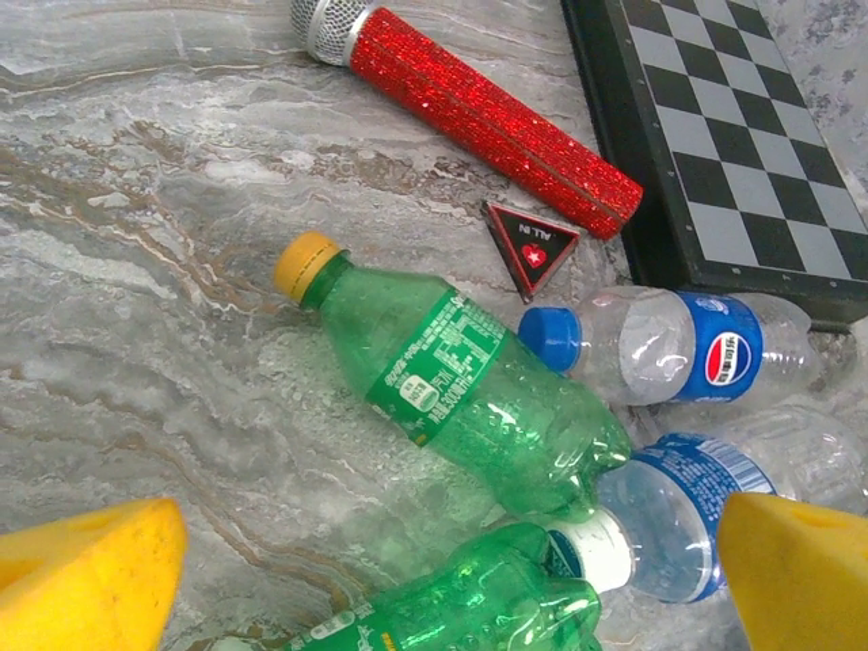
Which side of the green bottle at pixel [429, 358], left or right from the camera's view, is farther from the blue label at pixel [727, 328] for a hand to reach in?
A) right B) left
B) left

In 'from the camera, the green label at pixel [453, 349] is on the ___ of the blue-capped bottle at pixel [643, 345]', which option is correct, right or left?
A) right B) left
B) left

If a sideways scanning beam hits the blue label at pixel [727, 328] after the green bottle at pixel [429, 358], is it travelling toward the right or left?
A) left B) right
B) right

If the blue-capped bottle at pixel [643, 345] tows the green label at pixel [453, 349] behind it, which way is the pair heading in the image, right or left?
A) left B) right
B) right

